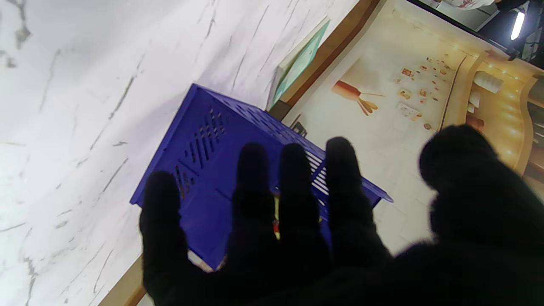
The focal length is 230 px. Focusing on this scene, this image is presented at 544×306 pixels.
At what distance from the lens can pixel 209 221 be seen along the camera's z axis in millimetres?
252

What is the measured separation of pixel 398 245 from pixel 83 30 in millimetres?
707

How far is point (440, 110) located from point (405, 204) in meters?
0.304

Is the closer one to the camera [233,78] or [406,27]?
[233,78]

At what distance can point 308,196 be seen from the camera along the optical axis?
0.117m

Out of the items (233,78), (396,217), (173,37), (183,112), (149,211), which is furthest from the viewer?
(396,217)

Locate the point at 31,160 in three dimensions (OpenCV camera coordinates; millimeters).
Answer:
(-149, 5, 144)

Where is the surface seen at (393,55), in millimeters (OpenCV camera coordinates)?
(398, -305, 718)

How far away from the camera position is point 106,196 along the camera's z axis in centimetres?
24.0

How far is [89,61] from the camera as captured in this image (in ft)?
0.458

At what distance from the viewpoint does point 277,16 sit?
0.342 metres

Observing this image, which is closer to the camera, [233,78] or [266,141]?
[266,141]

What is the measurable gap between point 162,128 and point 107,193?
3.41 inches

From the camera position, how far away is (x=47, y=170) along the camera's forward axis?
160 mm

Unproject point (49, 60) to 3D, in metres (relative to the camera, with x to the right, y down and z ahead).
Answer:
(-0.115, -0.049, 0.121)

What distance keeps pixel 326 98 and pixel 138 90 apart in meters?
0.576

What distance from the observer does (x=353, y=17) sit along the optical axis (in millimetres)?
749

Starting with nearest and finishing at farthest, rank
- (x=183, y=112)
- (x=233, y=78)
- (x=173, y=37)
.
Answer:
(x=173, y=37) < (x=183, y=112) < (x=233, y=78)

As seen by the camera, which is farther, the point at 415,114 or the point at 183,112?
the point at 415,114

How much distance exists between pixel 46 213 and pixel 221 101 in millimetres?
174

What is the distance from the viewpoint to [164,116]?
0.244 meters

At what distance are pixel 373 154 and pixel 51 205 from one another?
2.158 feet

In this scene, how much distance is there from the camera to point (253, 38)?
0.316 meters
